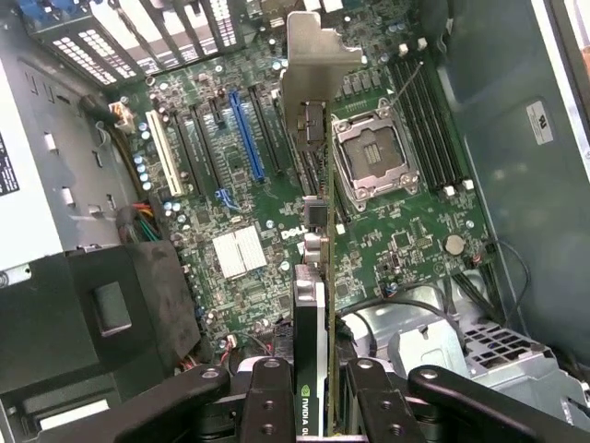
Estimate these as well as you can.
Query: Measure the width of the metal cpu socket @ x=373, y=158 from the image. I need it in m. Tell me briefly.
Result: Something like 0.074 m.
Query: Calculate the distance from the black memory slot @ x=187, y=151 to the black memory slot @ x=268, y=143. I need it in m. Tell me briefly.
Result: About 0.081 m, straight-line.
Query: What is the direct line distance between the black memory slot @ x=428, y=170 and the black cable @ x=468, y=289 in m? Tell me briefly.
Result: Close to 0.135 m.
